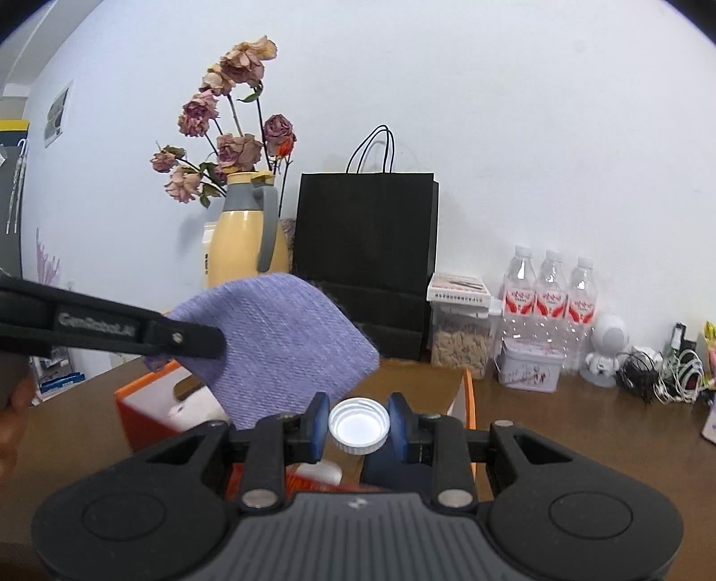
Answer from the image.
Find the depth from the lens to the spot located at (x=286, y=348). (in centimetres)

roughly 19.2cm

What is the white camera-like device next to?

It is next to the clear plastic bottles.

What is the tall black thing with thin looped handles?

A black shopping bag

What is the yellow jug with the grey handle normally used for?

It is used for holding and pouring drinks, often keeping them hot.

